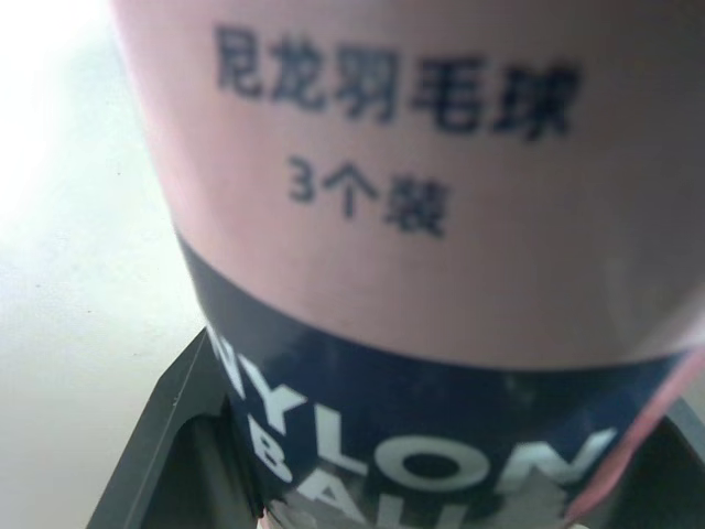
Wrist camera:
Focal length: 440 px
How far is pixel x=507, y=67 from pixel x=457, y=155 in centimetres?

My estimate is 0.8 centimetres.

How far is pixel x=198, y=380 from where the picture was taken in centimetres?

Depth: 6.5 centimetres.

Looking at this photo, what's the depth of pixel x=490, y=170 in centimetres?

Maybe 3.7 centimetres.

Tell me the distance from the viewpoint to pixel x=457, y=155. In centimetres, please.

Pixel x=457, y=155 sits about 3.7 centimetres away.

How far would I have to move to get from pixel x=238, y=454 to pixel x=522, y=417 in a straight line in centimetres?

approx 4.1 centimetres

